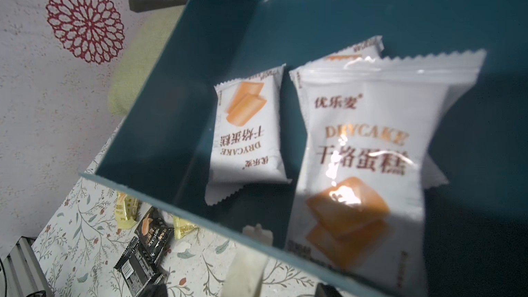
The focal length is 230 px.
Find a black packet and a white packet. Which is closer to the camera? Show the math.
Black packet: pixel (141, 273), depth ≈ 32.4 cm
White packet: pixel (379, 105), depth ≈ 8.3 cm
Depths: 8.3 < 32.4
Closer: white packet
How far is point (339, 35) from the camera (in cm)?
13.8
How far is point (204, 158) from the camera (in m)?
0.163
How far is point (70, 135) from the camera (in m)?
0.602
